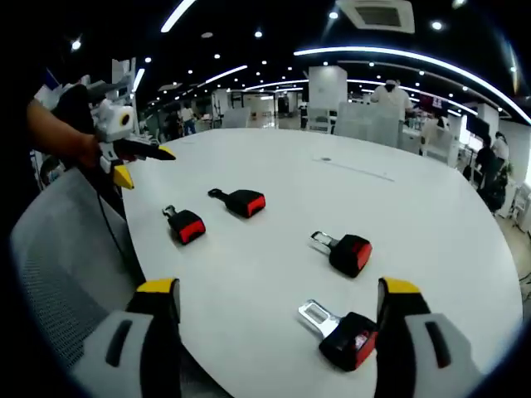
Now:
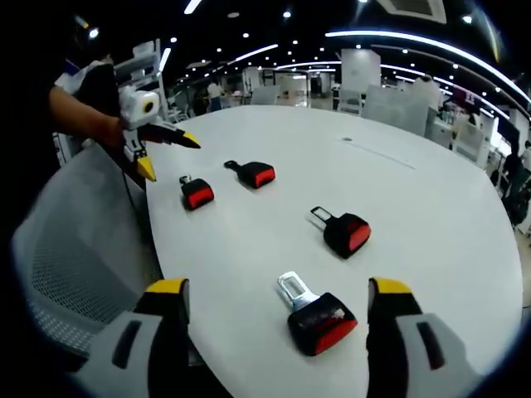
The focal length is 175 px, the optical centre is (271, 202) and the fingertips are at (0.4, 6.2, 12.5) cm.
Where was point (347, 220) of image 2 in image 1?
[349, 242]
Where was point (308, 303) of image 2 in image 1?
[335, 326]
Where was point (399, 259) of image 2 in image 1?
[401, 269]
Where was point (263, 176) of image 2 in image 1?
[254, 204]
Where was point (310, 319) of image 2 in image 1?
[345, 340]
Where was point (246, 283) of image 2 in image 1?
[266, 318]
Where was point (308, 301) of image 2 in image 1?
[334, 325]
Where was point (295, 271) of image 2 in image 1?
[313, 299]
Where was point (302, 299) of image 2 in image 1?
[328, 325]
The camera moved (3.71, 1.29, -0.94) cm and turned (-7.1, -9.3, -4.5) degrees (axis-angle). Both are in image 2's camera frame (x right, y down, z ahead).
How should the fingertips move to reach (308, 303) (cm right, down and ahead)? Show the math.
In image 1: (335, 326)
Lens distortion: too large to triangulate
Depth by eye ~ 14.4 cm
Right of the camera ~ 3.5 cm
Down from the camera ~ 9.5 cm
From the fingertips = (right, down, depth) - fingertips = (3.5, 9.5, 14.4) - (0.4, 6.2, 12.5) = (3.1, 3.3, 1.9) cm
Between the fingers? no
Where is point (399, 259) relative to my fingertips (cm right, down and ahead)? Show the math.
In image 1: (401, 269)
Lens distortion: too large to triangulate
Depth by eye ~ 17.3 cm
Right of the camera ~ 16.6 cm
Down from the camera ~ 7.4 cm
From the fingertips = (right, down, depth) - fingertips = (16.6, 7.4, 17.3) - (0.4, 6.2, 12.5) = (16.2, 1.2, 4.8) cm
Between the fingers? no
